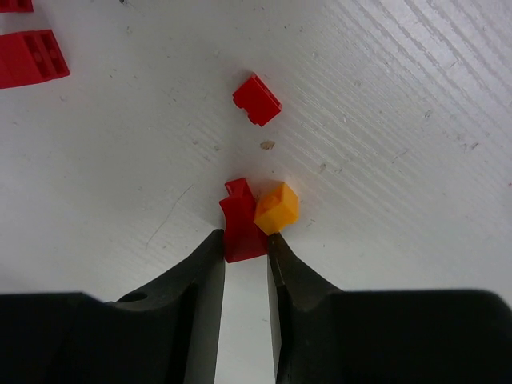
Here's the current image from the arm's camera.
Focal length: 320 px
With image rows numbered from the top starting at zero, is the row number of the loose red brick at (257, 101) larger than that of the tiny orange lego at (278, 208)?
no
Reading the picture upward from its lower edge, which comes last, the loose red brick at (257, 101) or the small red lego at (242, 226)?
the loose red brick
